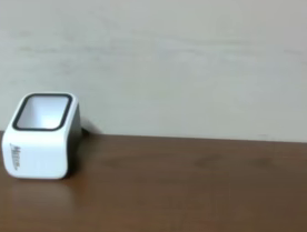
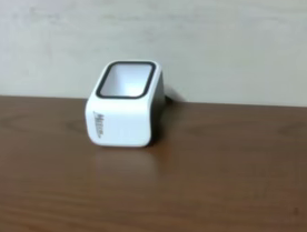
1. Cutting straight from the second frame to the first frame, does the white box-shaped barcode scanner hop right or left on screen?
left
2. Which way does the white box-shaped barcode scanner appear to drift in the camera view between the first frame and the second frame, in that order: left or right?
right
